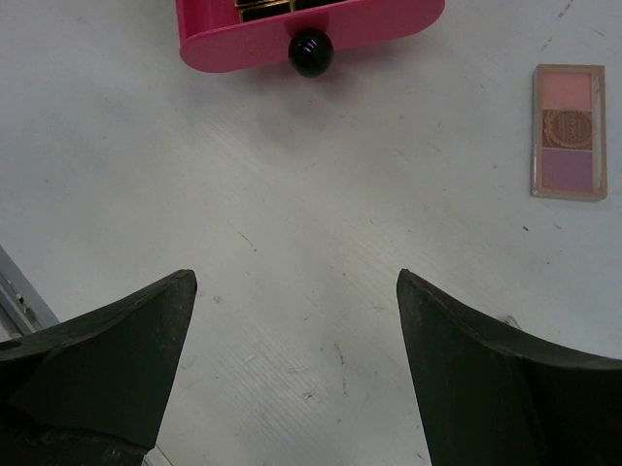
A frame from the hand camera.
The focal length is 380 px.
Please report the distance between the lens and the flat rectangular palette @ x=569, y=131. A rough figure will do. ~11 in
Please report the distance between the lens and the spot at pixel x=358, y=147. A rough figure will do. ~12 in
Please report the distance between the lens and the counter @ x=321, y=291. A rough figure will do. ~11 in
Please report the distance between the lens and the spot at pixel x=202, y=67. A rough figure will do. ~11 in
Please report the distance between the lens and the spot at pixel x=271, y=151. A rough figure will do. ~13 in
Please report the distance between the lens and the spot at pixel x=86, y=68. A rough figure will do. ~15 in
